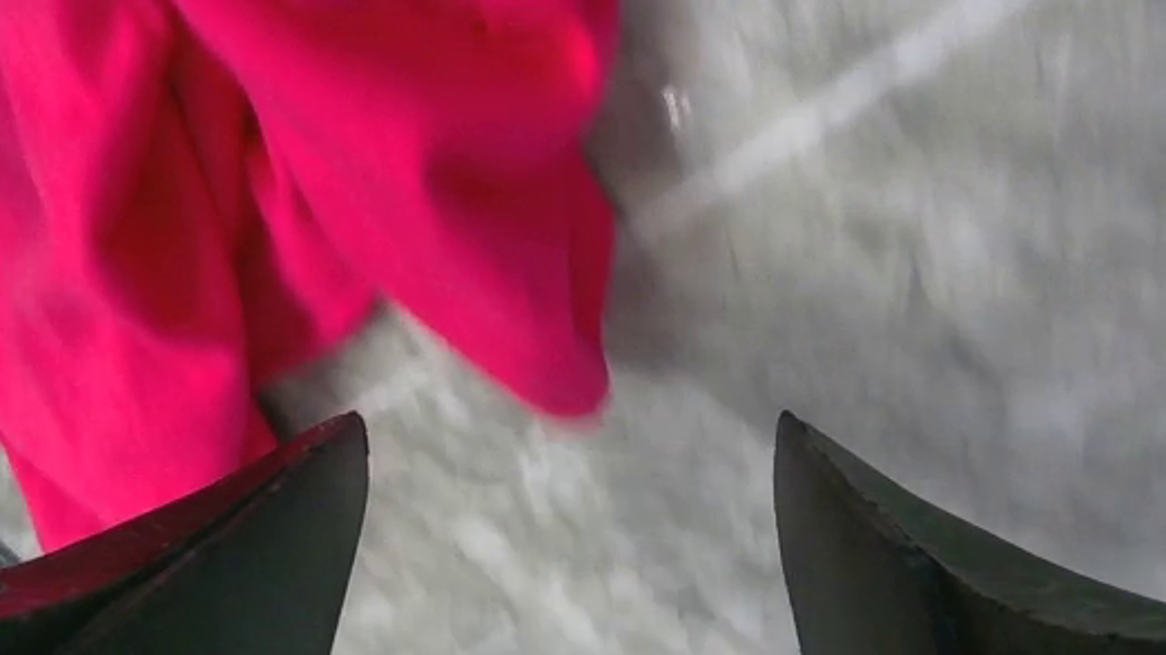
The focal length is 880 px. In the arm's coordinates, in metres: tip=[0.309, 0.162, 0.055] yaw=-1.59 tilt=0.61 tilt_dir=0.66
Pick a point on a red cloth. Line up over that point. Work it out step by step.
Red cloth: pixel (101, 76)
Where the gripper would land: (656, 340)
Offset right in the picture ≈ -0.101 m
Offset up in the picture ≈ 0.055 m
Picture right, in the arm's axes = (cos(yaw), sin(yaw)) = (cos(-1.59), sin(-1.59)) = (-0.019, -1.000)
Picture up, in the arm's axes = (-sin(yaw), cos(yaw)) = (1.000, -0.019)
Move = offset right × picture right + offset up × picture up = -0.101 × (-0.019, -1.000) + 0.055 × (1.000, -0.019) = (0.057, 0.100) m
Goal = tip + move = (0.309, 0.162) + (0.057, 0.100) = (0.366, 0.262) m
Distance to move = √(0.057² + 0.100²) = 0.115 m
Already lined up (within 0.02 m)? 0.115 ≥ 0.02, so no
